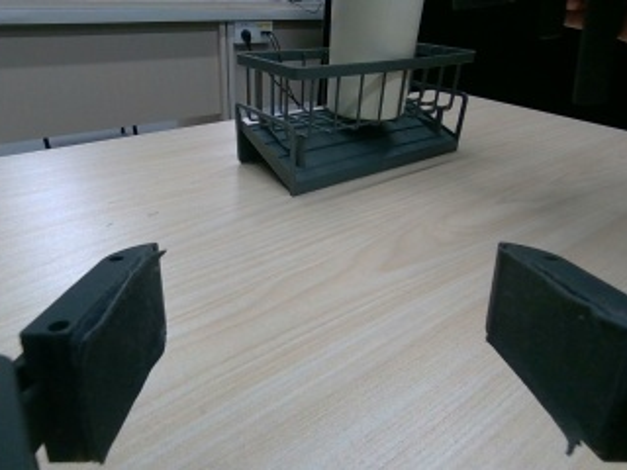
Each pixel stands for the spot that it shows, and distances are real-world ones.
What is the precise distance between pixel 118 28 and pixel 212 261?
1.468 metres

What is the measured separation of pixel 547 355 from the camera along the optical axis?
8.5cm

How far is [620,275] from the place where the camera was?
0.294 meters

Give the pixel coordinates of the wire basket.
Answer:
(347, 118)

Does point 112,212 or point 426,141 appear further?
point 426,141

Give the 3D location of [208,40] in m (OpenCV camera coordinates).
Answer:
(-0.406, -0.751, 1.613)

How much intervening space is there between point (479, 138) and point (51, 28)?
1384 millimetres

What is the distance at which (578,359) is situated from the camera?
0.252ft

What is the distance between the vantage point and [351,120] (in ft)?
1.463

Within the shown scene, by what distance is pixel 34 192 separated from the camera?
35.1 centimetres

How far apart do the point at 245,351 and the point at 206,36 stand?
1.657 m

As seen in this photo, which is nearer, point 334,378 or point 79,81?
point 334,378

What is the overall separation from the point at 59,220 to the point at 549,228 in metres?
0.382

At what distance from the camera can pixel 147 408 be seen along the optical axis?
7.08 inches

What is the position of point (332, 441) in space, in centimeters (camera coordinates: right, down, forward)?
(0.7, 8.4, 17.3)

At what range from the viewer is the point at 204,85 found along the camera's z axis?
5.526 feet

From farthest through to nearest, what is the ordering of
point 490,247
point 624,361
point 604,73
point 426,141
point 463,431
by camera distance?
1. point 426,141
2. point 604,73
3. point 490,247
4. point 463,431
5. point 624,361

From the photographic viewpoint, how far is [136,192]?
0.362 metres
